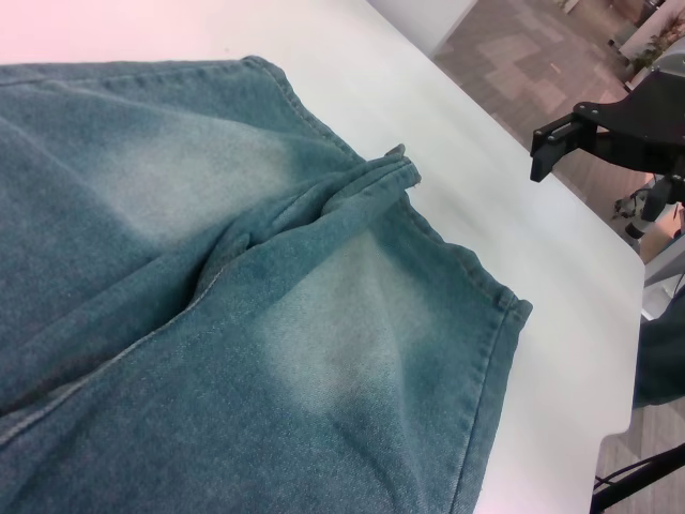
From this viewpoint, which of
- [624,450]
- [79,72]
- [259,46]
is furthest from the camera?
[624,450]

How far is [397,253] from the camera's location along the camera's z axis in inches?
17.98

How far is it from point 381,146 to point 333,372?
0.966 ft

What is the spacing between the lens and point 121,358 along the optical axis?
24.7 cm

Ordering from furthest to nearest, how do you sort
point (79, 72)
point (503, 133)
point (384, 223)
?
point (503, 133)
point (384, 223)
point (79, 72)

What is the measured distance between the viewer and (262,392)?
301mm

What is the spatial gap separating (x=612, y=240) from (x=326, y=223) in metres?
0.54

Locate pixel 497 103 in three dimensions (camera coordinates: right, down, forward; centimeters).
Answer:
(62.8, -60.9, 254.6)

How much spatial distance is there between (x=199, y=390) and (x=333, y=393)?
78 millimetres

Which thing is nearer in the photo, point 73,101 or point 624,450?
point 73,101

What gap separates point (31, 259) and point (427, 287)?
0.850 ft

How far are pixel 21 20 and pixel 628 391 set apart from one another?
515 millimetres

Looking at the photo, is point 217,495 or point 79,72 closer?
point 217,495

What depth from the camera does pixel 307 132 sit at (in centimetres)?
51.2

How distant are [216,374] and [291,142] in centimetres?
23.9

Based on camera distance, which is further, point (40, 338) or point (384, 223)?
point (384, 223)

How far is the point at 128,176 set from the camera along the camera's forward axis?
35.3 centimetres

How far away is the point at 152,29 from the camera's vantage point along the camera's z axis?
0.48 metres

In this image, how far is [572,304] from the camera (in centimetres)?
58.9

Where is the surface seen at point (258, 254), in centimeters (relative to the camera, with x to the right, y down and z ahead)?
(-3.6, -0.3, 30.6)

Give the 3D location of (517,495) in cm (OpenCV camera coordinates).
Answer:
(10.2, 13.1, 36.7)

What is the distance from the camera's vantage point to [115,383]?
242 mm

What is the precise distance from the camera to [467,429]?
0.37m
